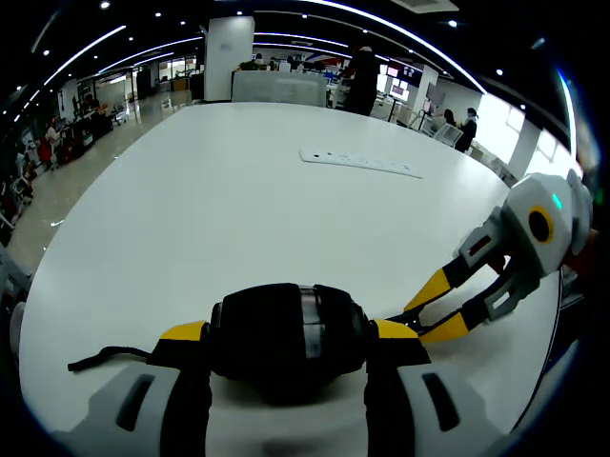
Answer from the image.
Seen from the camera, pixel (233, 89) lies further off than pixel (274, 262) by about 20 inches.
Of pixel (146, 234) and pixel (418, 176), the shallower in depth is pixel (146, 234).
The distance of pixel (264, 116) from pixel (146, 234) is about 21 inches.
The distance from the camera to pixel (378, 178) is 14 inches.
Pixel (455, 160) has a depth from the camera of 26 inches.
